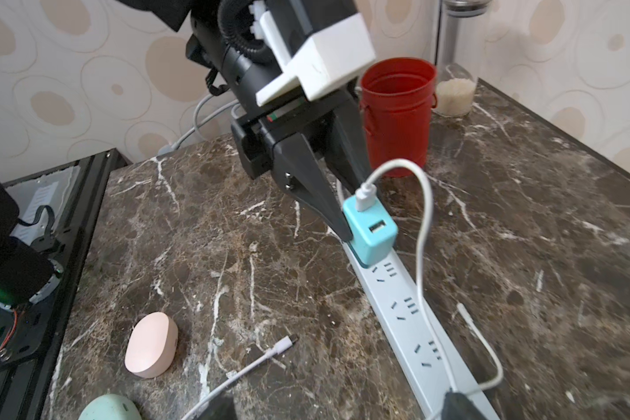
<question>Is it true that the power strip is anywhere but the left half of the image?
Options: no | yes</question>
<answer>yes</answer>
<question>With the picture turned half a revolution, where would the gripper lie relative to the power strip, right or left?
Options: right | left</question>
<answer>right</answer>
